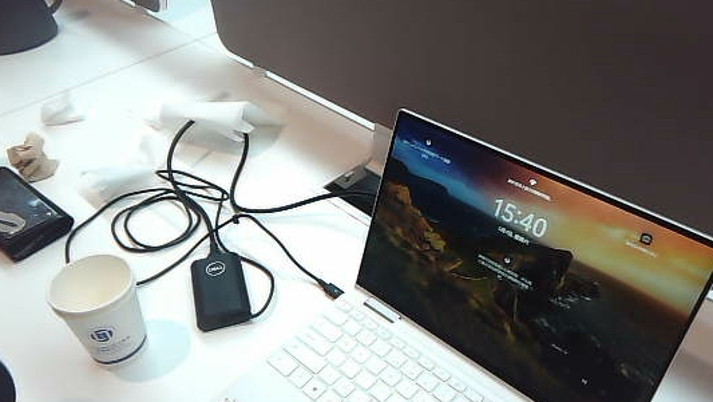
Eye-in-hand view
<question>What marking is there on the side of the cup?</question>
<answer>It has a dark blue logo printed on it.</answer>
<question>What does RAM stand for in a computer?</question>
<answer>RAM stands for random access memory.</answer>
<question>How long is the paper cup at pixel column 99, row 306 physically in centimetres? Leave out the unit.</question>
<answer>11.2</answer>
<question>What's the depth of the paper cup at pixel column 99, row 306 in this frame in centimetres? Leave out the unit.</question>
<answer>52.6</answer>
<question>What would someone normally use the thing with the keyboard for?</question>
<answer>It's normally used for computing tasks such as typing, browsing the web and running programs.</answer>
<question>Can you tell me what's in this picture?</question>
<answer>An open laptop showing its lock screen sits on a white desk beside a paper cup, a black Dell adapter with tangled cables, and some crumpled paper.</answer>
